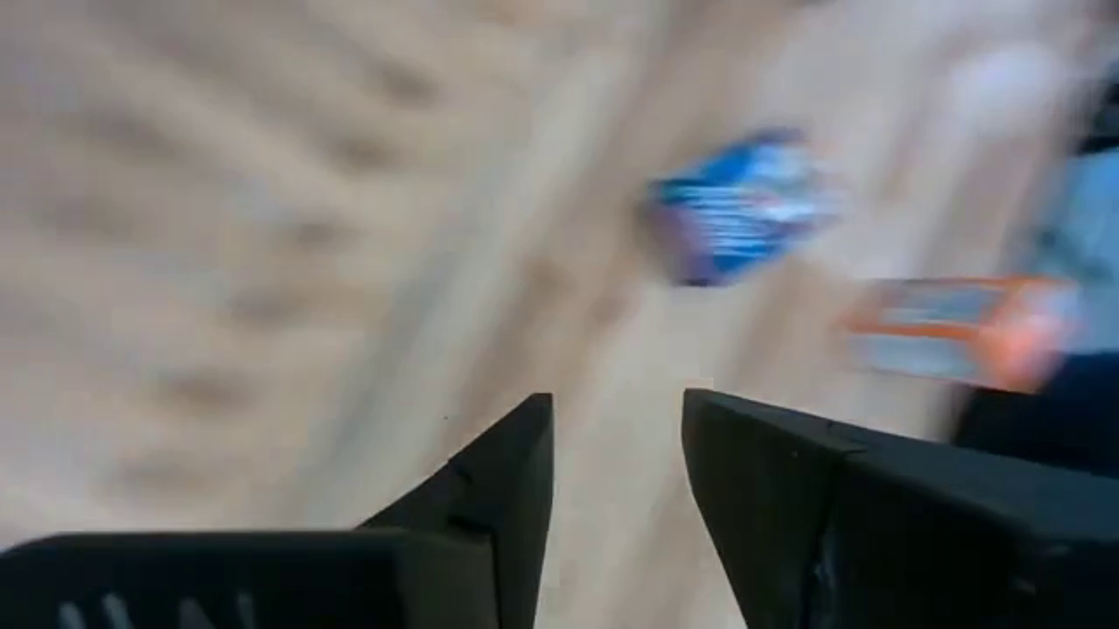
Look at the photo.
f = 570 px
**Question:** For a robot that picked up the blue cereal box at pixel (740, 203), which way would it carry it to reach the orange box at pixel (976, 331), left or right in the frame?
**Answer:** Right.

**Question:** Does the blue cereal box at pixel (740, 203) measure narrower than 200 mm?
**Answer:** Yes.

